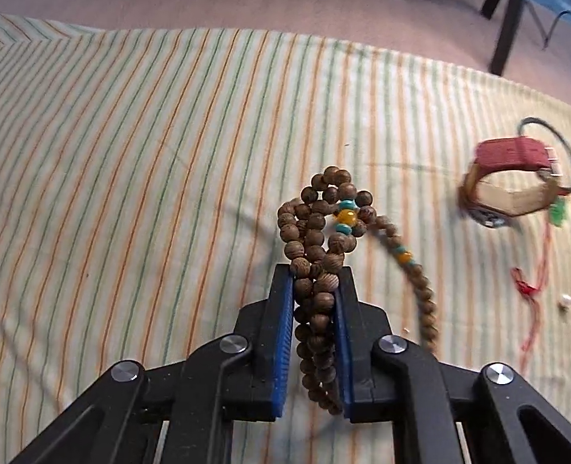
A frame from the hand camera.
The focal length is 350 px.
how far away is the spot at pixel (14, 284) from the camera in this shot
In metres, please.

It's 0.132 m away.

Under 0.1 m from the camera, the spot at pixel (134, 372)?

yes

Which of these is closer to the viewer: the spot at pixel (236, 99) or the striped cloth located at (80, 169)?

Should be the striped cloth located at (80, 169).

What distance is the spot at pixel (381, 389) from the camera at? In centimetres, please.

Estimated at 6.8 cm.

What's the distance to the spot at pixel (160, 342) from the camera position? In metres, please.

I'd say 0.138 m.

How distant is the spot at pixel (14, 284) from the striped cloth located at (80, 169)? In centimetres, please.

Around 6.9 cm, point to point.

